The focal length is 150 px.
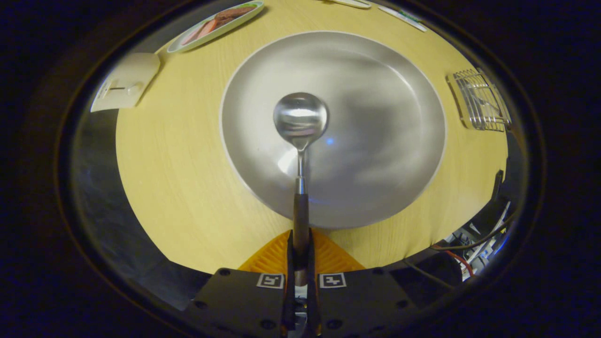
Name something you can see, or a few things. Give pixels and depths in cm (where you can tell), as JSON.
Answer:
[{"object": "plate", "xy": [375, 94], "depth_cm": 11.7}, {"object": "table", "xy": [169, 188]}, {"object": "food tray", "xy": [216, 24]}, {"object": "spoon", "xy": [300, 136], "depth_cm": 12.6}]

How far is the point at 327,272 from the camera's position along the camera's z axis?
7.3cm

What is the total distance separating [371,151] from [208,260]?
12.94 inches

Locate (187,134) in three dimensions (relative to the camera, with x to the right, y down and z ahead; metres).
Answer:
(-0.149, -0.060, 0.149)

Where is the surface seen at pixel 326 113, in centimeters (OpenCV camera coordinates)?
(1.9, -6.2, 12.3)

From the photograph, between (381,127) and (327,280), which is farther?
(381,127)

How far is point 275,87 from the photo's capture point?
122 mm

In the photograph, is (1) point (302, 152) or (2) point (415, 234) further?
(2) point (415, 234)

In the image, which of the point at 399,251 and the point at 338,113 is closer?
the point at 338,113

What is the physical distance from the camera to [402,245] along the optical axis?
161 mm

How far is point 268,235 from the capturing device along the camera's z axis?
171 millimetres

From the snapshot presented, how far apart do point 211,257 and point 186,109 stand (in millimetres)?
277

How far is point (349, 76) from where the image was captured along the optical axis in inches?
4.51

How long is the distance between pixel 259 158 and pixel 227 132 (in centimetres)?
4.0

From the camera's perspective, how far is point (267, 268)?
0.077m

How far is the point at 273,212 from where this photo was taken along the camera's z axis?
6.42 inches

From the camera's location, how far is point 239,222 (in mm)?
171

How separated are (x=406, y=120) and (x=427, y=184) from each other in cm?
7.3
